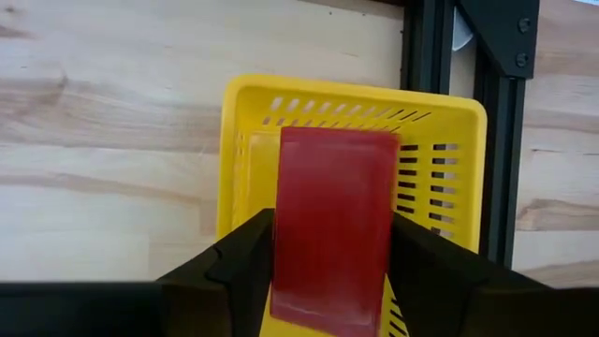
Q1. What's the 3D distance pixel (518, 203) to pixel (388, 40)?
A1. 149 mm

Q2. Please compute the straight-line distance between pixel (95, 208) and pixel (20, 20).
A2. 93 mm

Q3. Tell me the distance from the viewpoint to pixel (259, 279).
A3. 82 mm

Q4. What's the depth to pixel (20, 20)?
A4. 139 mm

Q5. What is the Euclidean distance between pixel (8, 187) and pixel (487, 154)?
A5. 259 mm

Q6. How much farther off is pixel (487, 154) than pixel (95, 208)?
A6. 37 mm

